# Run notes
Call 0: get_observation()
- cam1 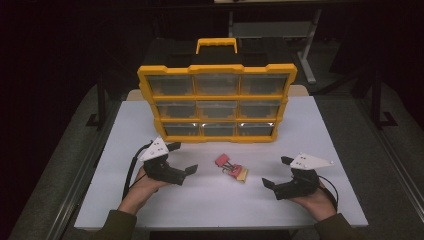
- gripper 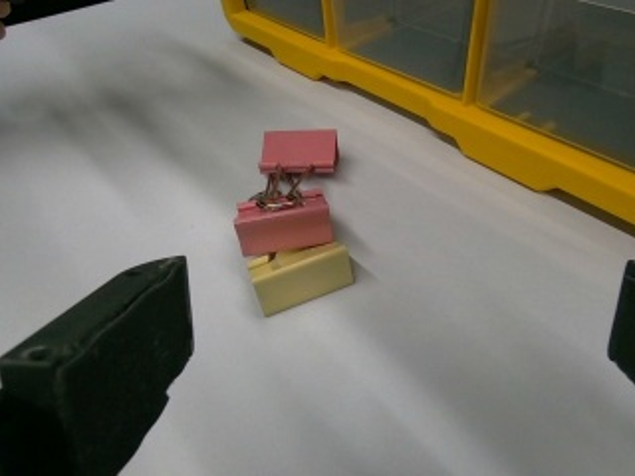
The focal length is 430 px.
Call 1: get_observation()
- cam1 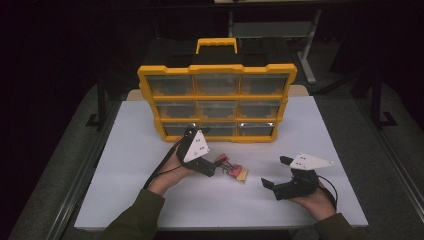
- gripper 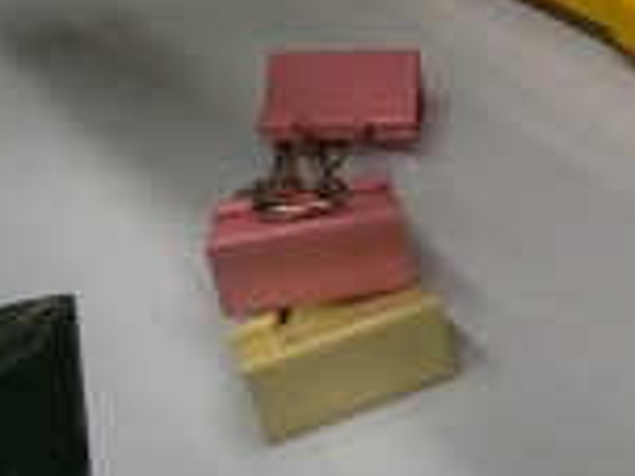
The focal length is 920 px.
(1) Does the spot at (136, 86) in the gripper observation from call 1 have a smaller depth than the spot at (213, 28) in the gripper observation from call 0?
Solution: Yes.
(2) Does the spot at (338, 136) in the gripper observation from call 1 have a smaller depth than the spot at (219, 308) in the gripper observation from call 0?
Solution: No.
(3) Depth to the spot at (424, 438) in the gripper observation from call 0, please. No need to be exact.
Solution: 143 millimetres.
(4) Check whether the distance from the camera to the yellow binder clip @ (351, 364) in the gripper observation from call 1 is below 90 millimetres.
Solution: No.
